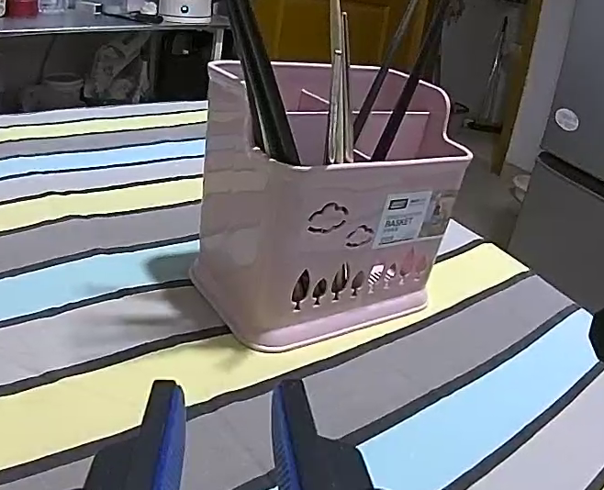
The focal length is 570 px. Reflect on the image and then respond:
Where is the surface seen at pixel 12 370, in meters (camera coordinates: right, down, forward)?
(-0.147, 0.065, 0.257)

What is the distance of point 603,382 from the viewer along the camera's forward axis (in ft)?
1.116

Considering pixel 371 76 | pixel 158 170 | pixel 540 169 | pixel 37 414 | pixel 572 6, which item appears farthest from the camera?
pixel 572 6

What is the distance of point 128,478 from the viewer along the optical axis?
0.275 feet

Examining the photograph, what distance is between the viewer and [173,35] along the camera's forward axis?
173.4cm

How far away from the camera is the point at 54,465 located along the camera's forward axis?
214mm

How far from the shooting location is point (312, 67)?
1.169ft

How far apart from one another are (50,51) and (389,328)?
1.580m

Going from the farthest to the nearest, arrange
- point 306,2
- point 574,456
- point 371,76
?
point 306,2
point 371,76
point 574,456

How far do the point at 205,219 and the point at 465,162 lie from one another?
165 millimetres

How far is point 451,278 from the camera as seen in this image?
16.73 inches

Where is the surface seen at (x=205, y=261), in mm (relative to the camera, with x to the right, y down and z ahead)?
(-60, 10, 349)

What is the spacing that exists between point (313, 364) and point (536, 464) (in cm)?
13.7

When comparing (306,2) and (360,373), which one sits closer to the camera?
(360,373)

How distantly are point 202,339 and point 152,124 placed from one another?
1.343 feet

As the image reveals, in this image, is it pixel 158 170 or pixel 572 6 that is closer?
pixel 158 170

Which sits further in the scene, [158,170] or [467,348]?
[158,170]

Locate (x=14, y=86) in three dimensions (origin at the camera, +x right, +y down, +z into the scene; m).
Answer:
(-0.856, -0.485, 1.496)

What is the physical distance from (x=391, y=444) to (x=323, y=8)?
1.753 meters

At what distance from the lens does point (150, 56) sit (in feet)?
5.651

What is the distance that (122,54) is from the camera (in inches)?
61.43

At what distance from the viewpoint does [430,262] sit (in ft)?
1.227

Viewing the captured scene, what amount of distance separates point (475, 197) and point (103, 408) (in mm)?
2680
